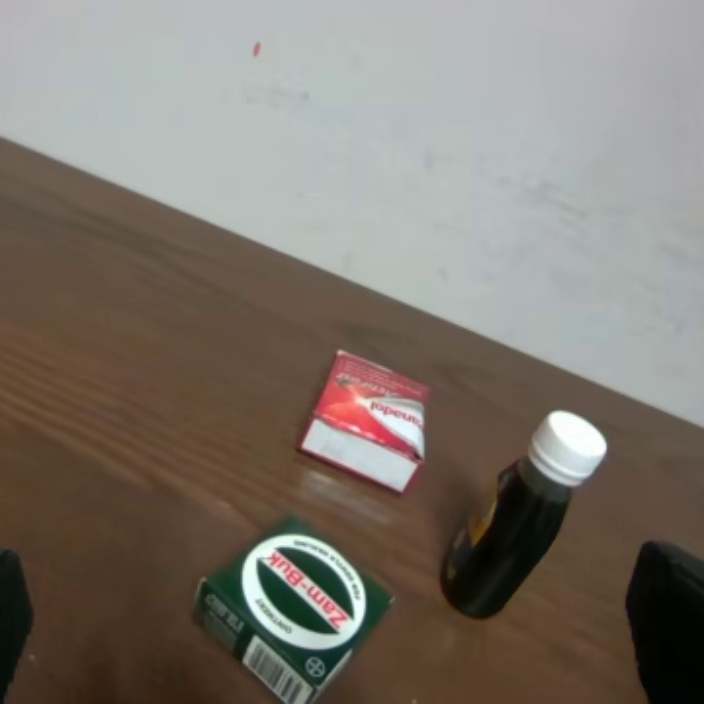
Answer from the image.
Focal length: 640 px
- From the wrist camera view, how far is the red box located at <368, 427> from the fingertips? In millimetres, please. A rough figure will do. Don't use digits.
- two hundred seventy-six millimetres
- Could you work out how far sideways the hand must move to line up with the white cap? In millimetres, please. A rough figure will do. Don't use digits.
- one hundred eleven millimetres right
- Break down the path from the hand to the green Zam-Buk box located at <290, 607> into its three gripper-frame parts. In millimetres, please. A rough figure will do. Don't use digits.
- nine millimetres left, then one hundred thirty-three millimetres down, then one hundred fifteen millimetres forward
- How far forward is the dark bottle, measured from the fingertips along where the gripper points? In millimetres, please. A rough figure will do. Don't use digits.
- one hundred fifty-nine millimetres
